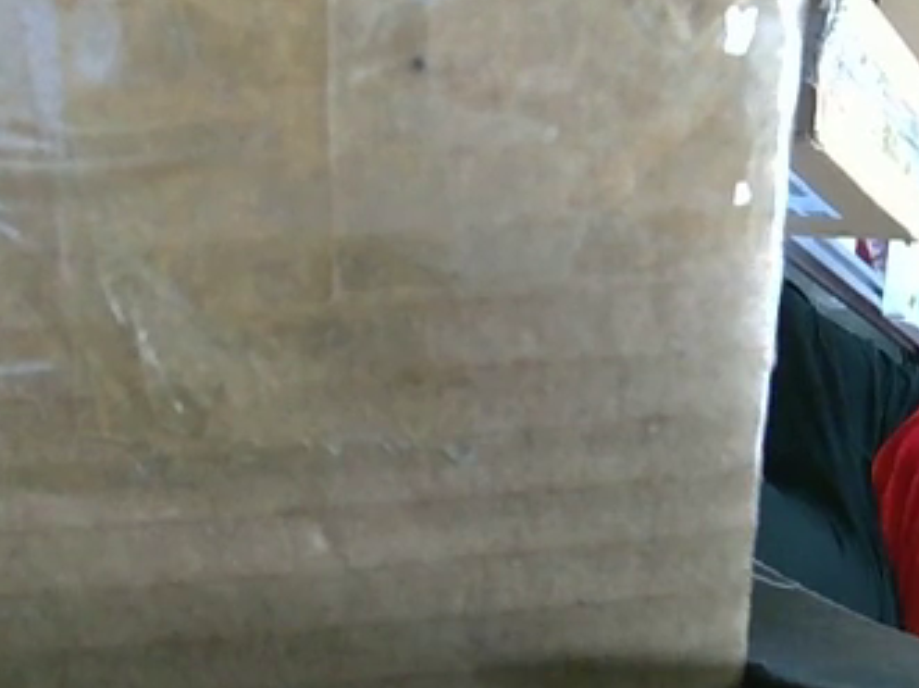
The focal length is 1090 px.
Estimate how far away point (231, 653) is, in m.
0.074
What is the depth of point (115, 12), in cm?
6.2
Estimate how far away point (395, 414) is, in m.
0.070
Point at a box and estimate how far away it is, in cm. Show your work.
Pixel: (870, 101)
Opposite edges: (854, 233), (880, 10)
Apparent span = sqrt((880 - 854)^2 + (233 - 10)^2) = 225 px
Real span: about 14.6 cm
Depth = focal length * real span / apparent span = 1090 * 14.6 / 225 = 70.7 cm
